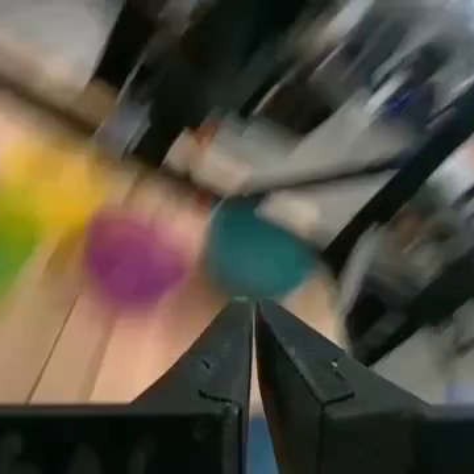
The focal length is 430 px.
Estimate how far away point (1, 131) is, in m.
0.554
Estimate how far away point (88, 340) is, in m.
0.397
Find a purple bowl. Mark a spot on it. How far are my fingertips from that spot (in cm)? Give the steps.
Where the fingertips would meet: at (254, 315), depth ~ 11.0 cm
Purple bowl: at (136, 265), depth ~ 50.0 cm
Ahead = object depth - fingertip depth = 50.0 - 11.0 = 39.0 cm
Right of the fingertips ~ -10.2 cm
Down from the fingertips ~ 0.9 cm
Total distance = sqrt(ahead**2 + right**2 + down**2) = sqrt(39.0**2 + (-10.2)**2 + 0.9**2) = 40.3 cm
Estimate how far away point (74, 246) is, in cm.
47.5
